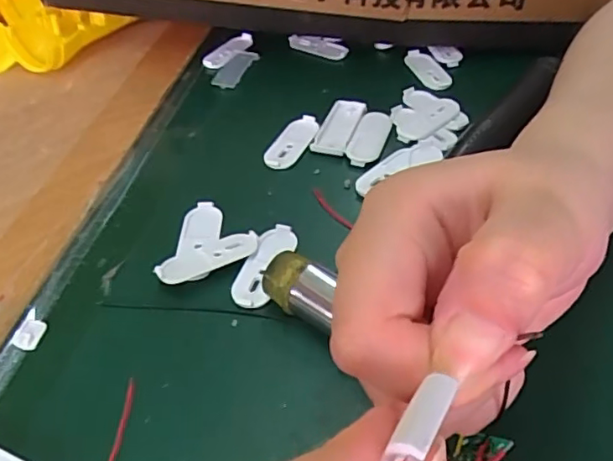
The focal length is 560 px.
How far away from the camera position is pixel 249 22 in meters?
0.391

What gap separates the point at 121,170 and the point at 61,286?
3.24 inches

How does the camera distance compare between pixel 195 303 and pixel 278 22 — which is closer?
pixel 195 303

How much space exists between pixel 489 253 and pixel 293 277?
5.23 inches

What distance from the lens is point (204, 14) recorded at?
38.7 cm

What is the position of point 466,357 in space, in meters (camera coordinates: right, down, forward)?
(0.032, 0.025, 0.113)

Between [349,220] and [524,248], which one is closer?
[524,248]

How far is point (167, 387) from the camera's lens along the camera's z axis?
0.227 metres

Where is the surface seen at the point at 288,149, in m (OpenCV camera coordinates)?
(-0.011, -0.048, 0.331)

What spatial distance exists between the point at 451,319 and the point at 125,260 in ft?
0.658

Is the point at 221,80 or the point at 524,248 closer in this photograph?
the point at 524,248

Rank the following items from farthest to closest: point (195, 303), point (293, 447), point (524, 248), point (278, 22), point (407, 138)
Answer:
point (278, 22) > point (407, 138) > point (195, 303) > point (293, 447) > point (524, 248)

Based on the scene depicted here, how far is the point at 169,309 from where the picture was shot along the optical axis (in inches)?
10.03

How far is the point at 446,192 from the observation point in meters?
0.135

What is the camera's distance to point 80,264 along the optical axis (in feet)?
0.908

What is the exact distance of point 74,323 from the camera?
0.828 feet

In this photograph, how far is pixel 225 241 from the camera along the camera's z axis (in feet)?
0.904

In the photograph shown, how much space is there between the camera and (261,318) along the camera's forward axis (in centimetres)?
24.8

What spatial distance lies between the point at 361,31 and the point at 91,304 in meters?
0.252

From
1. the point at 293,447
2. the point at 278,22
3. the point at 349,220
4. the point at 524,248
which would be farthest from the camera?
the point at 278,22

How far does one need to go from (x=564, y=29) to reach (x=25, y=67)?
0.378 metres

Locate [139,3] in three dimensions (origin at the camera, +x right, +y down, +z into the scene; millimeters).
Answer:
(-115, -156, 381)

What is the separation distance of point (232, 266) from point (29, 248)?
105 millimetres
